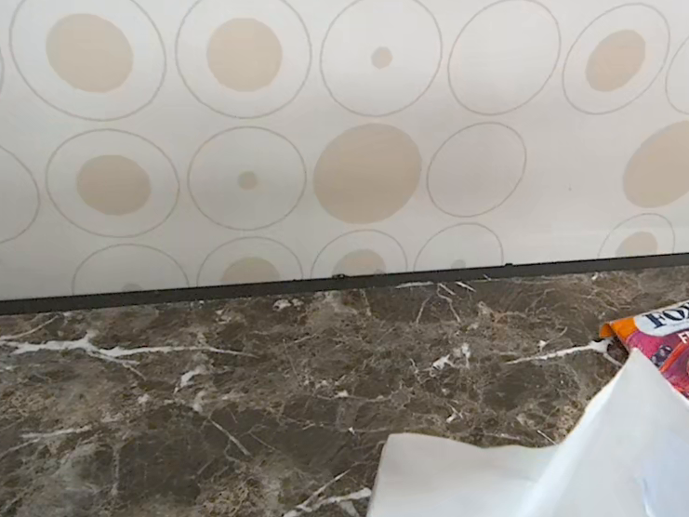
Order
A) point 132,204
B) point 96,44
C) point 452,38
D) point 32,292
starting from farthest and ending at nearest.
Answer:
point 32,292 > point 132,204 > point 452,38 > point 96,44

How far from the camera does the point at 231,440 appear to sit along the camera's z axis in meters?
0.49

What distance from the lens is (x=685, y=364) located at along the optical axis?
1.744 feet

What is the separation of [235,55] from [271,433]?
0.28m

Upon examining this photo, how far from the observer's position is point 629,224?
2.277 ft

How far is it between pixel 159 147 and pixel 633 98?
17.42 inches

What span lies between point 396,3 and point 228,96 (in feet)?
0.50

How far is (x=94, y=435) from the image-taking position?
1.615 ft

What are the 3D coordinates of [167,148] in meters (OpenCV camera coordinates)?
(-0.145, -0.087, 0.537)

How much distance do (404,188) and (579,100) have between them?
0.18 metres

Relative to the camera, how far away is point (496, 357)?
571mm

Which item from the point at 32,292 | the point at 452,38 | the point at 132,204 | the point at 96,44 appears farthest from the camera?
the point at 32,292

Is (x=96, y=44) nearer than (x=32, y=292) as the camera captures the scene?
Yes

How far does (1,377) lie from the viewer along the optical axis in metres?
0.52

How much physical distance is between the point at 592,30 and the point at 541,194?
6.71 inches

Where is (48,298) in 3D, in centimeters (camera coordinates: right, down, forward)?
(-26.2, 3.3, 58.7)

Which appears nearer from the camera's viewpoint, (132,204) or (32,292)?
(132,204)

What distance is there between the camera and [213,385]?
0.53 metres

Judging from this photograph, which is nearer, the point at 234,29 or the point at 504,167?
the point at 234,29

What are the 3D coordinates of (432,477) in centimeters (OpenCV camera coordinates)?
(2.8, 6.2, 19.0)

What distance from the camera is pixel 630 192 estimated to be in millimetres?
664

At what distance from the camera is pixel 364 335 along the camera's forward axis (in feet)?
1.89

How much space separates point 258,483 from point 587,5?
449 mm
